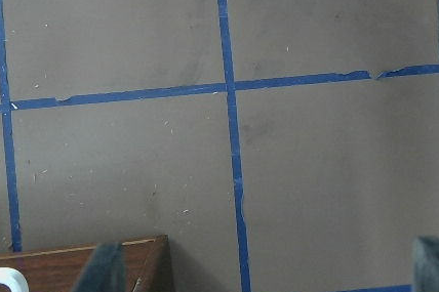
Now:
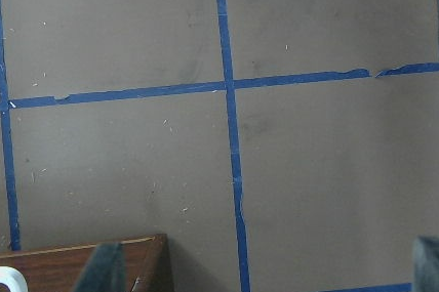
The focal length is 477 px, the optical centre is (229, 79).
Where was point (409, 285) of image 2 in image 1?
[410, 286]
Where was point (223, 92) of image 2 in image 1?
[223, 94]
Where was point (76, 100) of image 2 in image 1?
[77, 102]
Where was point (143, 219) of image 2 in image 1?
[144, 221]
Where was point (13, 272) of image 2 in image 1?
[14, 273]
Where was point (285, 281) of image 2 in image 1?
[286, 282]
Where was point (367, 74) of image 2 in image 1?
[368, 75]
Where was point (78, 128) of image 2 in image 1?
[79, 130]
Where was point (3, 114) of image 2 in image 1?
[5, 115]
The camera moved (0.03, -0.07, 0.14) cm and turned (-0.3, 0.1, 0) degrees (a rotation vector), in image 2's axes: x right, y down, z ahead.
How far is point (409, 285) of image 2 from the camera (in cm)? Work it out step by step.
Match in image 1: (410, 286)
Lens distortion: small
Without the rotation = (410, 286) rotated by (0.3, -0.1, 0) degrees = (409, 283)
Parallax in y = 283 − 285 = -2 px, too small to triangulate
Depth by eye ≈ 52.1 cm
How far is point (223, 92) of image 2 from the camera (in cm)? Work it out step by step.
Match in image 1: (223, 94)
Lens distortion: small
Without the rotation = (223, 94) rotated by (0.3, -0.1, 0) degrees = (222, 92)
Parallax in x = 222 − 223 = -1 px, too small to triangulate
Depth by eye ≈ 51.8 cm
